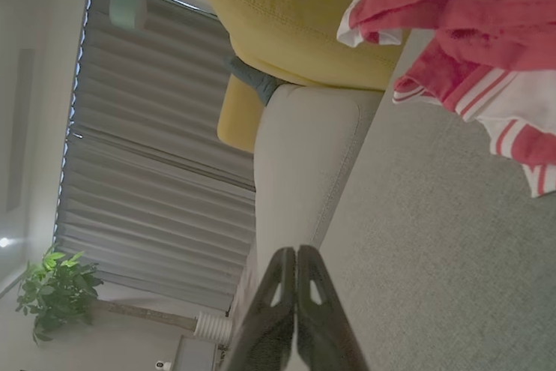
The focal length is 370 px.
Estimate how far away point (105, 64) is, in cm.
343.7
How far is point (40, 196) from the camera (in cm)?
376.4
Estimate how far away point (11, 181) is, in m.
3.366
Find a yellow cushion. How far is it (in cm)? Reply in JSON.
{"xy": [240, 115], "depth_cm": 281.7}
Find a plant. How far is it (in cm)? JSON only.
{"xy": [57, 288], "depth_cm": 325.3}
